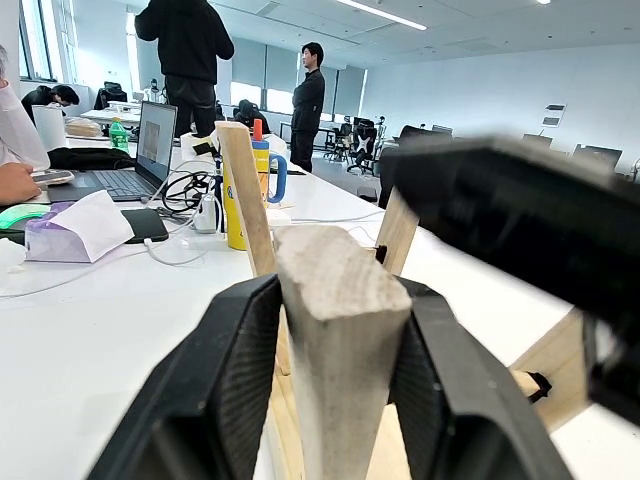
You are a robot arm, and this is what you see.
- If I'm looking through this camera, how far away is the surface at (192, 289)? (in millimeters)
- About 460 millimeters.
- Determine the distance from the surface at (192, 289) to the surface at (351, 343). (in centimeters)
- About 44.5 centimeters.
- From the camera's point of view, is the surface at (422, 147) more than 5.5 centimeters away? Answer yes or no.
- Yes.
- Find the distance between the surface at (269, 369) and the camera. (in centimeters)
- About 8.3 centimeters.
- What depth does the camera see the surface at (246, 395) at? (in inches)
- About 2.5 inches.
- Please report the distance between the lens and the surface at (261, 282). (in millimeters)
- About 83 millimeters.
